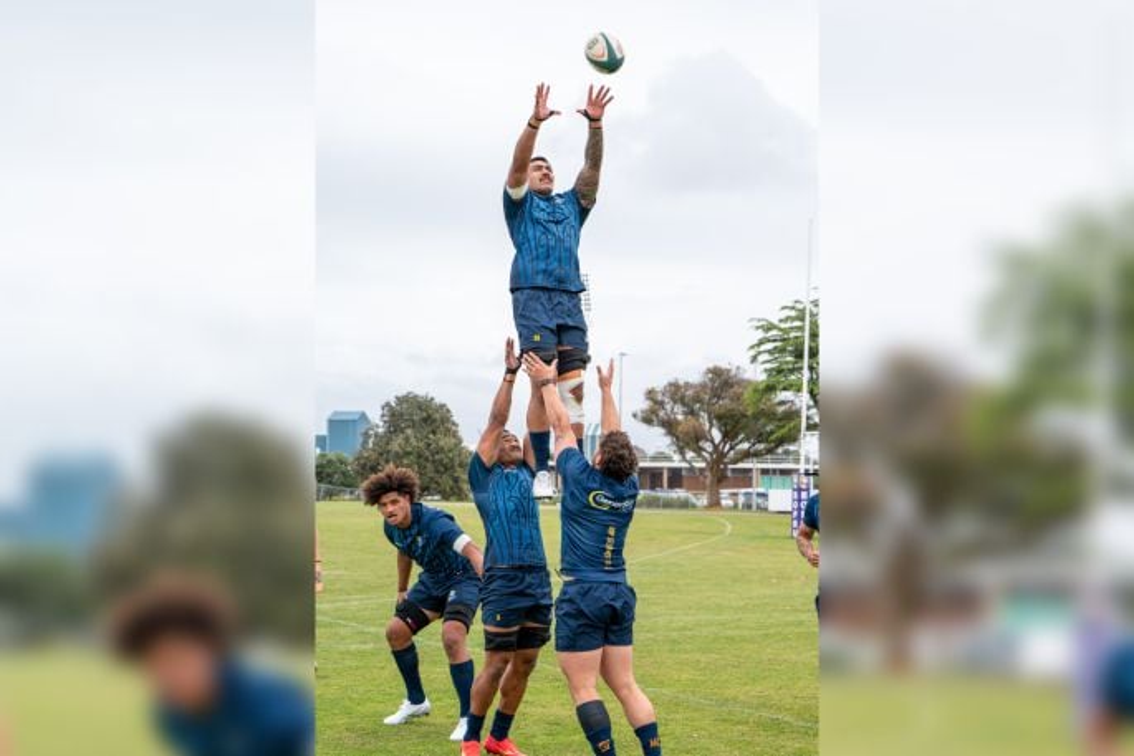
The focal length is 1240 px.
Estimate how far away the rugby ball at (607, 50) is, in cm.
837.5
